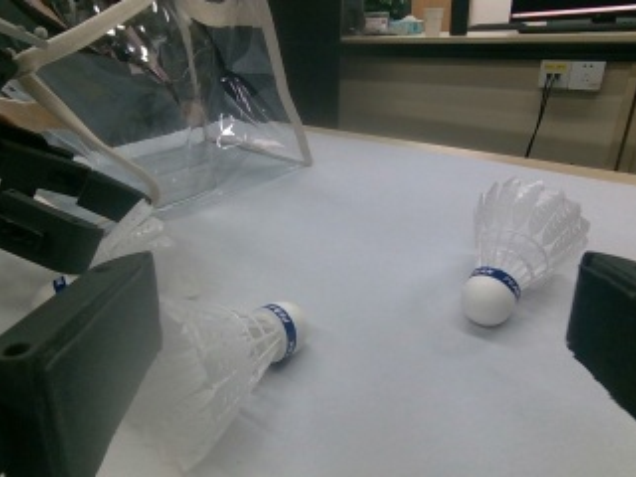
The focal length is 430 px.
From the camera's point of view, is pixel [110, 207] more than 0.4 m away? no
